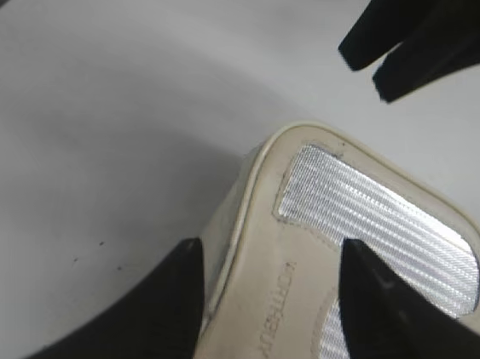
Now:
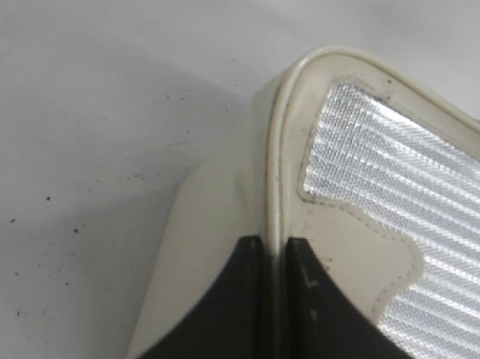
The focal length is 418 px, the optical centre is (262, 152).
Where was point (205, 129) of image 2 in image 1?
[224, 189]
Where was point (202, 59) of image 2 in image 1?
[222, 135]
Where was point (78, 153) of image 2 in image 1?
[126, 209]
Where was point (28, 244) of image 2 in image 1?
[86, 279]
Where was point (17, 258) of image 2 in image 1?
[78, 289]
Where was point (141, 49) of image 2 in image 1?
[176, 130]
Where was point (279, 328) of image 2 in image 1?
moved
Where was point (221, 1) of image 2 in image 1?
[238, 91]
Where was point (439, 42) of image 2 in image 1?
[427, 112]
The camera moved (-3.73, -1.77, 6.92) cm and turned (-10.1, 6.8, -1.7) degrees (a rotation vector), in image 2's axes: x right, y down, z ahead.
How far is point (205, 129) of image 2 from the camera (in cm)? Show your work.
Same point in image 1: (224, 189)
Lens distortion: small
Corrected for the turn = (224, 189) rotated by (10.1, -6.8, 1.7) degrees = (173, 113)
Parallax in x = 173 - 205 = -32 px
Pixels from centre = 173 - 262 = -89 px
Depth = (focal length * move right - pixels from centre * move ahead) / parallax = (418 * (-3.73) - (-89) * 6.92) / (-32) = (-1559.14 - (-615.88)) / (-32) = -943.26 / (-32) = 29.5 cm
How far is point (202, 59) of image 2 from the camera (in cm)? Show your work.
Same point in image 1: (222, 135)
Lens distortion: small
Corrected for the turn = (222, 135) rotated by (10.1, -6.8, 1.7) degrees = (171, 57)
Parallax in x = 171 - 202 = -31 px
Pixels from centre = 171 - 262 = -91 px
Depth = (focal length * move right - pixels from centre * move ahead) / parallax = (418 * (-3.73) - (-91) * 6.92) / (-31) = (-1559.14 - (-629.72)) / (-31) = -929.42 / (-31) = 30.0 cm
